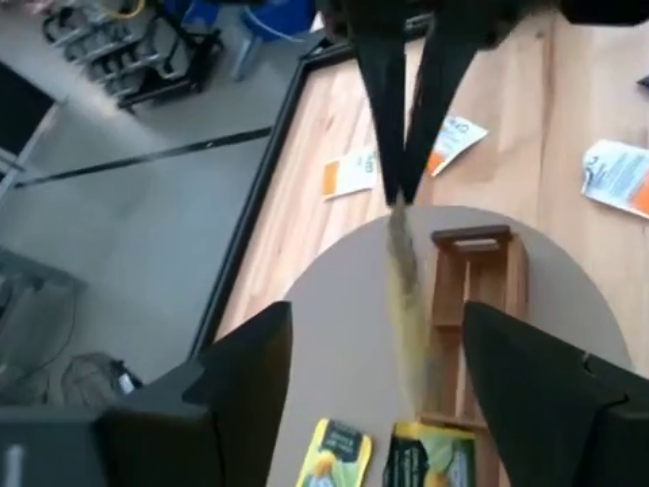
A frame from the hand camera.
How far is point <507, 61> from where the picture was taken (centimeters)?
53 cm

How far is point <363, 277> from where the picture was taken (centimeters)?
50 cm

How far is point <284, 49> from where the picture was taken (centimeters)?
273 cm

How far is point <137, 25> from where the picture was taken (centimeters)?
272 cm

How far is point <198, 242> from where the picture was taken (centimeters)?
227 cm

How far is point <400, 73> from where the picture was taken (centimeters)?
15 cm

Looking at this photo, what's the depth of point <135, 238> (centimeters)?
264 cm

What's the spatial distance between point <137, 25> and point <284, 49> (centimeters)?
92 cm

